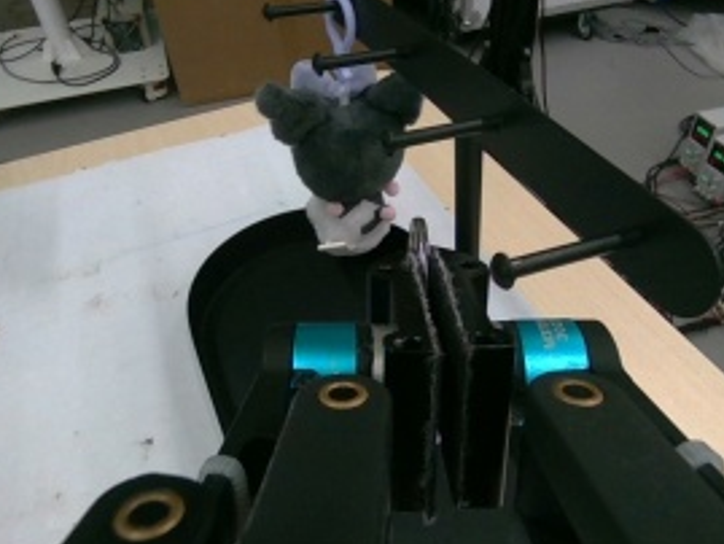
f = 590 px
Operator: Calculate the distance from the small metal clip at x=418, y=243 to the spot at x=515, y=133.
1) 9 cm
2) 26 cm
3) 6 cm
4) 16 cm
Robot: 1
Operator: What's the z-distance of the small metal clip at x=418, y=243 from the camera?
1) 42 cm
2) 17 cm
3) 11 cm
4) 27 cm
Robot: 3
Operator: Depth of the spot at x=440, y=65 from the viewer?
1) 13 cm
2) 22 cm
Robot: 2
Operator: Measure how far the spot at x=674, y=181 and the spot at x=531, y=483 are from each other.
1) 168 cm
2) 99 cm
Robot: 1
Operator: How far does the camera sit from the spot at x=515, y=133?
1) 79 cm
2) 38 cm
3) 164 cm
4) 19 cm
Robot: 4
